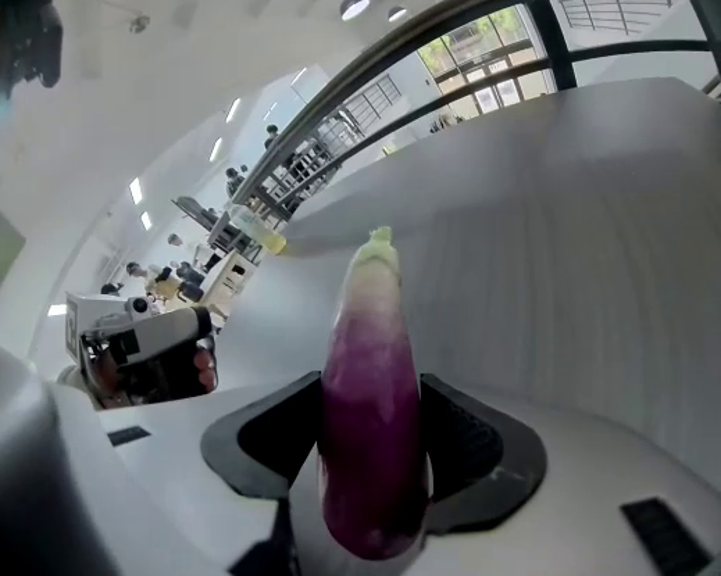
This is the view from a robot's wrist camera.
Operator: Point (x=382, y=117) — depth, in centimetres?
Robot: About 439.1 cm.
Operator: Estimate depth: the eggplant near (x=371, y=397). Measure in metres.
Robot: About 0.081 m.
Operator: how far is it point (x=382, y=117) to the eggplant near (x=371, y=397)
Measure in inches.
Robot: About 244.5 in.
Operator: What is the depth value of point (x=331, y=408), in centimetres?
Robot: About 8.4 cm.
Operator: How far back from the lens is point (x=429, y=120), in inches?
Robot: About 196.1 in.
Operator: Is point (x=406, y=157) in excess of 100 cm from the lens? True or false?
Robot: False.
